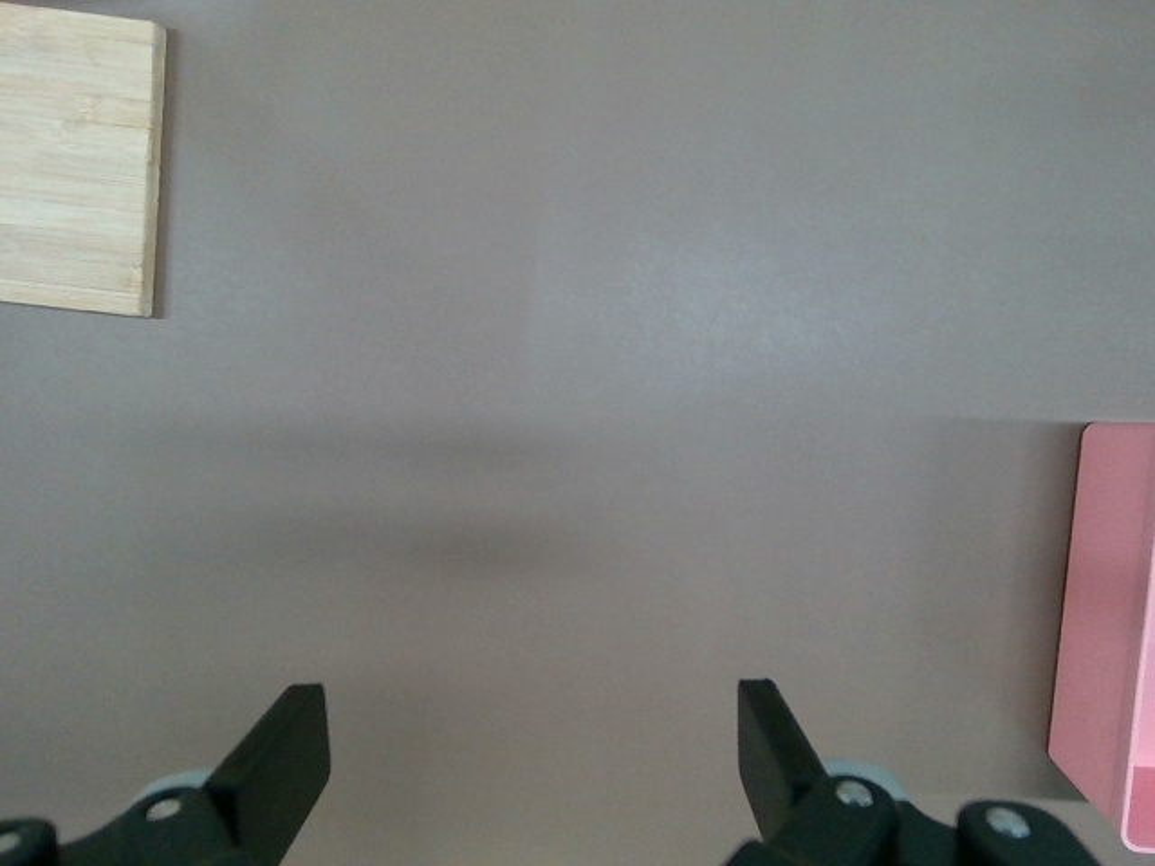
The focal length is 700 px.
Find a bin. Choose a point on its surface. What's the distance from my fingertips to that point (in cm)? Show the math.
Where the fingertips would meet: pixel (535, 690), depth ≈ 16.4 cm
Bin: pixel (1105, 614), depth ≈ 53.9 cm
Forward = object depth − fingertip depth = 53.9 − 16.4 = 37.5 cm
Right of the fingertips ≈ 41.9 cm
Down from the fingertips ≈ 8.0 cm
Straight-line distance = √(forward² + right² + down²) = √(37.5² + 41.9² + 8.0²) = 56.8 cm
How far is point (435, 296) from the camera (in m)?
0.594
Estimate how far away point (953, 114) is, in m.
0.563
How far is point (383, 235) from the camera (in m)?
0.591
